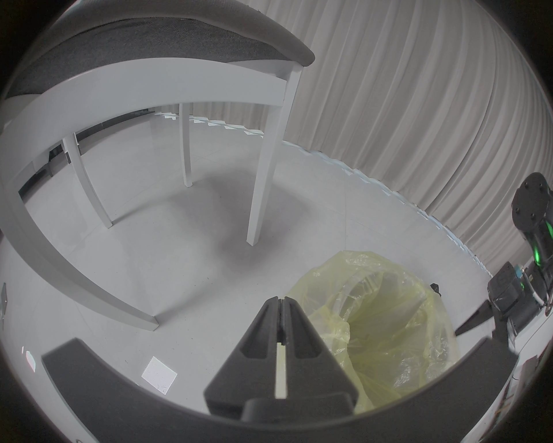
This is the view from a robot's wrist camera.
The surface at (341, 173) or the surface at (188, 342): which one is farther away from the camera? Comparing the surface at (341, 173) with the surface at (188, 342), the object at greater depth is the surface at (341, 173).
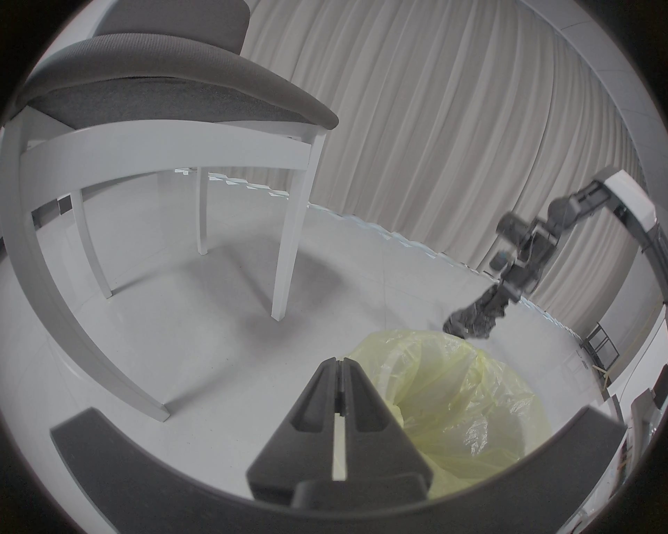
The surface at (458, 410) or the surface at (251, 398): which one is farther away from the camera? Comparing the surface at (458, 410) with the surface at (251, 398), the object at greater depth is the surface at (251, 398).
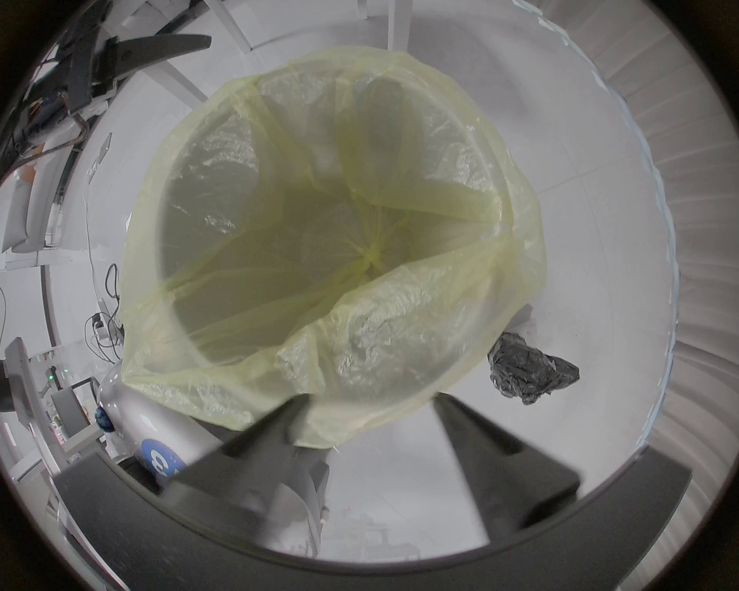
The surface at (547, 314) or the surface at (528, 393): which one is farther away from the camera? Comparing the surface at (547, 314) with the surface at (528, 393), the object at greater depth is the surface at (547, 314).
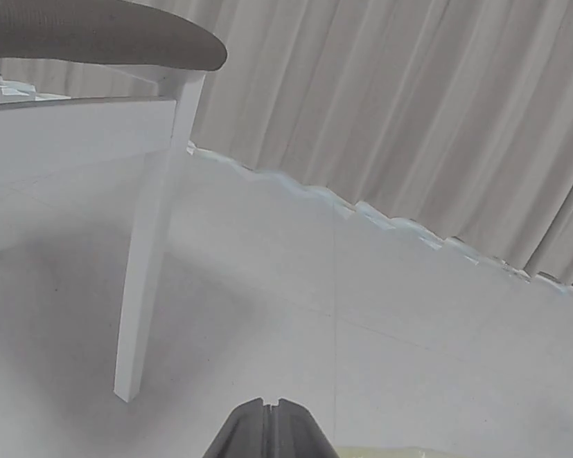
The surface at (44, 436) or the surface at (465, 81): which one is farther away from the camera? Comparing the surface at (44, 436) with the surface at (465, 81), the object at greater depth is the surface at (465, 81).
